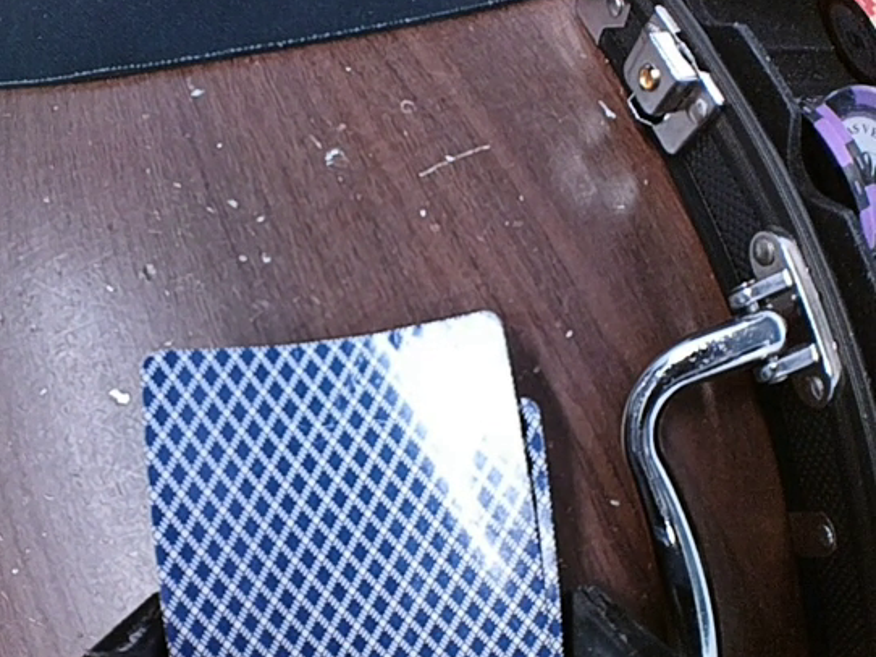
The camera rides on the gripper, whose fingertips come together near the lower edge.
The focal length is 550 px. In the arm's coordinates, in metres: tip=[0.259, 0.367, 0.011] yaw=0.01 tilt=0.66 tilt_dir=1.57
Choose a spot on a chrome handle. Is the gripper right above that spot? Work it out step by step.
Chrome handle: at (752, 339)
Where the gripper would land: (375, 626)
Gap right in the picture ~ 0.069 m
Gap up in the picture ~ 0.048 m
Picture right, in the arm's axes = (cos(yaw), sin(yaw)) = (cos(0.01), sin(0.01)) = (1.000, 0.010)
Picture up, in the arm's axes = (-sin(yaw), cos(yaw)) = (-0.010, 1.000)
Move = gap right * picture right + gap up * picture up = 0.069 * (1.000, 0.010) + 0.048 * (-0.010, 1.000) = (0.069, 0.049) m
New position = tip + move = (0.259, 0.367) + (0.069, 0.049) = (0.328, 0.416) m
Length of the move = sqrt(0.069**2 + 0.049**2) = 0.085 m
Lined up (within 0.02 m)? 0.085 >= 0.02, so no
